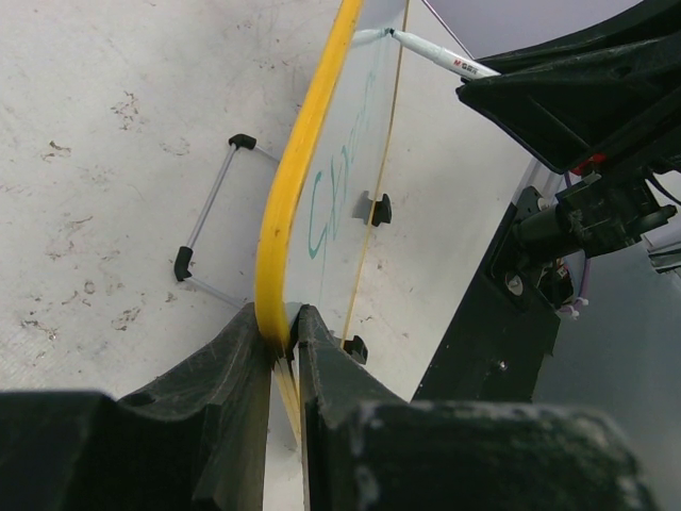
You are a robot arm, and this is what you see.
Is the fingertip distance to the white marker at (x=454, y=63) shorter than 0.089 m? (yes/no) no
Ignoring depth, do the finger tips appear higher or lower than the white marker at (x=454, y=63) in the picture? lower
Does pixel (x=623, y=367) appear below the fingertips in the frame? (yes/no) yes
